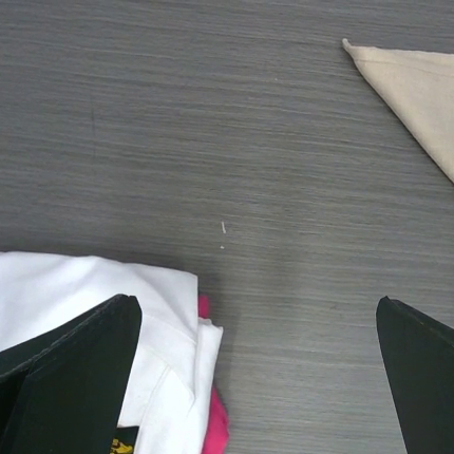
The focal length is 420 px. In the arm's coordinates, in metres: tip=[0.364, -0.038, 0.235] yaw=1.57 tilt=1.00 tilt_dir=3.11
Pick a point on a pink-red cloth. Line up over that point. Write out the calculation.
Pink-red cloth: pixel (215, 442)
Where the gripper would land: (251, 305)
Gap right in the image ≈ -0.028 m
Gap up in the image ≈ -0.108 m
Image right, in the arm's axes = (cos(yaw), sin(yaw)) = (cos(1.57), sin(1.57)) = (0.001, 1.000)
Image up, in the arm's axes = (-sin(yaw), cos(yaw)) = (-1.000, 0.001)
Move = gap right × image right + gap up × image up = -0.028 × (0.001, 1.000) + (-0.108) × (-1.000, 0.001) = (0.108, -0.028) m
New position = tip + move = (0.364, -0.038) + (0.108, -0.028) = (0.472, -0.066) m
Length of the move = √(0.108² + (-0.028)²) = 0.112 m
Lined up before moving (within 0.02 m)? 0.112 ≥ 0.02, so no
